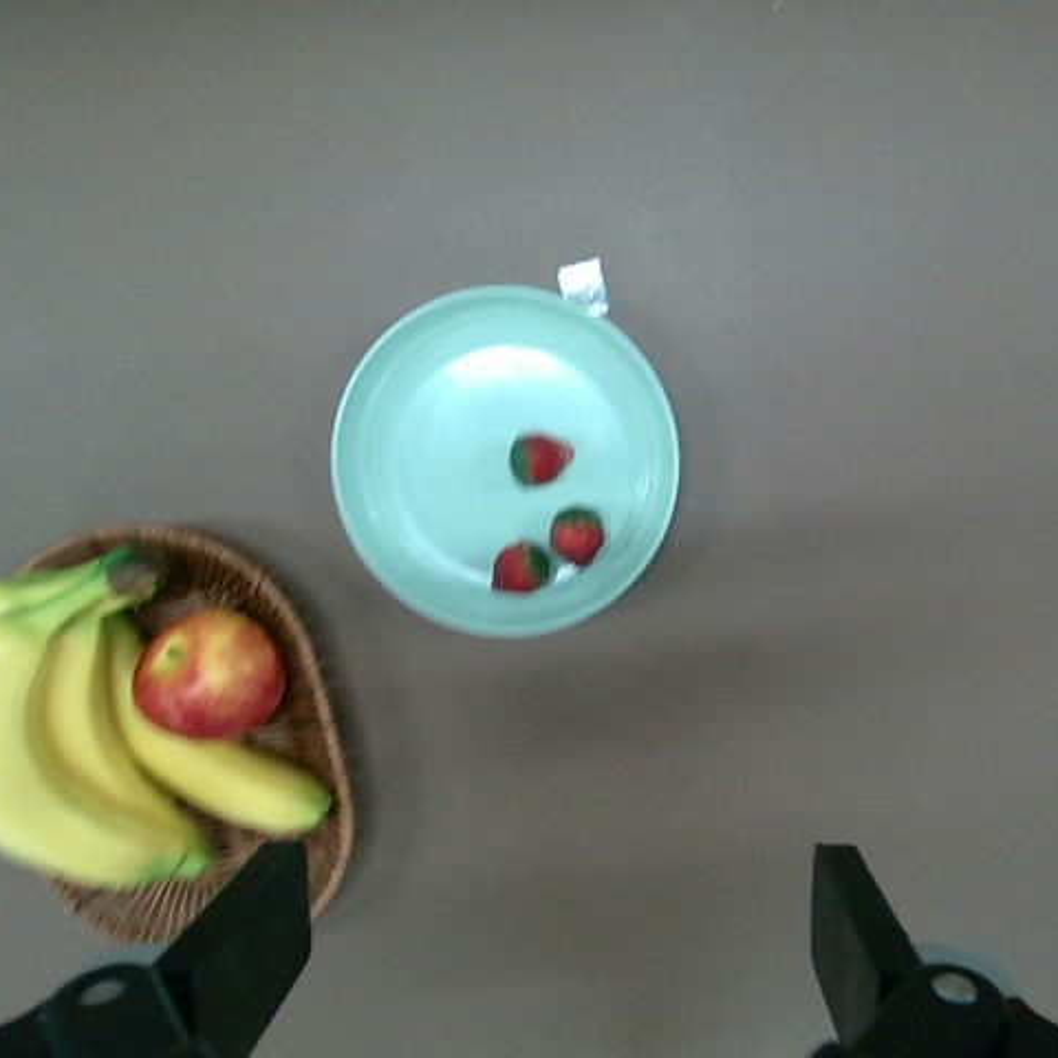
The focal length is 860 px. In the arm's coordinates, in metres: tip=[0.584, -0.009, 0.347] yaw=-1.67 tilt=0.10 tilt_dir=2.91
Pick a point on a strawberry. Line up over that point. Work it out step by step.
Strawberry: at (578, 534)
Going straight down, the gripper lands at: (607, 536)
Error right in the picture ≈ -0.015 m
Error up in the picture ≈ 0.003 m
Picture right, in the arm's axes = (cos(yaw), sin(yaw)) = (cos(-1.67), sin(-1.67)) = (-0.099, -0.995)
Picture up, in the arm's axes = (-sin(yaw), cos(yaw)) = (0.995, -0.099)
Move = error right × picture right + error up × picture up = -0.015 × (-0.099, -0.995) + 0.003 × (0.995, -0.099) = (0.004, 0.015) m
Goal = tip + move = (0.584, -0.009) + (0.004, 0.015) = (0.588, 0.006) m
Distance to move = √(0.004² + 0.015²) = 0.016 m
Lined up before the move (within 0.02 m)? 0.016 < 0.02, so yes
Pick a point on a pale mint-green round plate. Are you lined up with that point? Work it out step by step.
Pale mint-green round plate: at (486, 364)
Going straight down, the gripper lands at: (607, 536)
Error right in the picture ≈ -0.068 m
Error up in the picture ≈ 0.101 m
Picture right, in the arm's axes = (cos(yaw), sin(yaw)) = (cos(-1.67), sin(-1.67)) = (-0.099, -0.995)
Picture up, in the arm's axes = (-sin(yaw), cos(yaw)) = (0.995, -0.099)
Move = error right × picture right + error up × picture up = -0.068 × (-0.099, -0.995) + 0.101 × (0.995, -0.099) = (0.107, 0.058) m
Goal = tip + move = (0.584, -0.009) + (0.107, 0.058) = (0.691, 0.049) m
Distance to move = √(0.107² + 0.058²) = 0.122 m
Lined up (within 0.02 m)? 0.122 ≥ 0.02, so no
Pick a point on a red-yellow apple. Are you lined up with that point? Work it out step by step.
Red-yellow apple: at (210, 677)
Going straight down, the gripper lands at: (607, 536)
Error right in the picture ≈ -0.214 m
Error up in the picture ≈ -0.062 m
Picture right, in the arm's axes = (cos(yaw), sin(yaw)) = (cos(-1.67), sin(-1.67)) = (-0.099, -0.995)
Picture up, in the arm's axes = (-sin(yaw), cos(yaw)) = (0.995, -0.099)
Move = error right × picture right + error up × picture up = -0.214 × (-0.099, -0.995) + (-0.062) × (0.995, -0.099) = (-0.041, 0.219) m
Goal = tip + move = (0.584, -0.009) + (-0.041, 0.219) = (0.543, 0.210) m
Distance to move = √((-0.041)² + 0.219²) = 0.223 m
Lined up (within 0.02 m)? 0.223 ≥ 0.02, so no
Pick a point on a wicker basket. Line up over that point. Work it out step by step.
Wicker basket: at (206, 571)
Going straight down, the gripper lands at: (607, 536)
Error right in the picture ≈ -0.240 m
Error up in the picture ≈ -0.017 m
Picture right, in the arm's axes = (cos(yaw), sin(yaw)) = (cos(-1.67), sin(-1.67)) = (-0.099, -0.995)
Picture up, in the arm's axes = (-sin(yaw), cos(yaw)) = (0.995, -0.099)
Move = error right × picture right + error up × picture up = -0.240 × (-0.099, -0.995) + (-0.017) × (0.995, -0.099) = (0.007, 0.240) m
Goal = tip + move = (0.584, -0.009) + (0.007, 0.240) = (0.591, 0.231) m
Distance to move = √(0.007² + 0.240²) = 0.240 m
Lined up before the move (within 0.02 m)? 0.240 ≥ 0.02, so no
